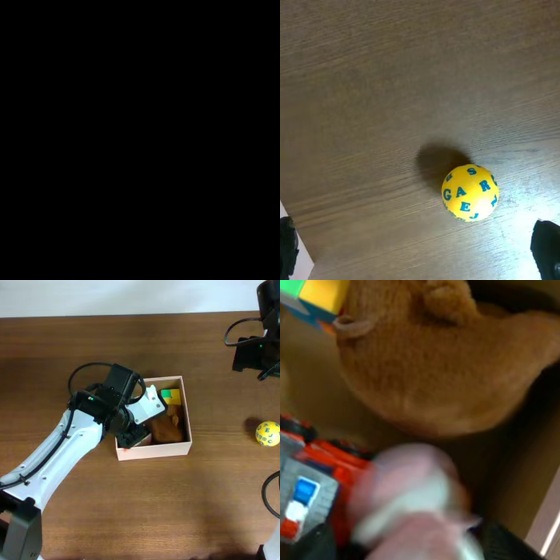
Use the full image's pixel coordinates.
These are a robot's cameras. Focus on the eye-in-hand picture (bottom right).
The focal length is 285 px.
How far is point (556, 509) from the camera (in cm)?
11.4
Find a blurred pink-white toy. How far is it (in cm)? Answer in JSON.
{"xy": [410, 502], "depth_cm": 14.2}
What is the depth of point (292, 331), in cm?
20.4
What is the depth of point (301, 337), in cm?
20.4
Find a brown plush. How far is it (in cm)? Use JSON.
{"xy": [436, 358], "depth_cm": 13.7}
